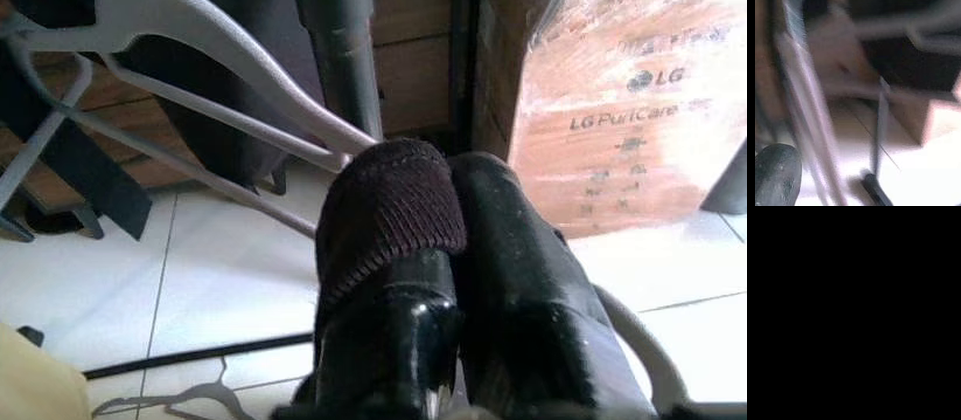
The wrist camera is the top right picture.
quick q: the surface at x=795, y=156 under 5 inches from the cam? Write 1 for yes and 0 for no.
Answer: 1
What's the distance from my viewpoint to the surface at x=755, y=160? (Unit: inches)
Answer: 3.4 inches.
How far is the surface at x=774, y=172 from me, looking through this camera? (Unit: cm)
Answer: 7.8 centimeters.
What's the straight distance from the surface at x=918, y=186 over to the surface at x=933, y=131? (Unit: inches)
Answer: 7.1 inches.
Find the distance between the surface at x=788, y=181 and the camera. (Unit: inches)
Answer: 3.3 inches.
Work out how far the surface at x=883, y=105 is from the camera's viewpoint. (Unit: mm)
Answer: 847 millimeters.
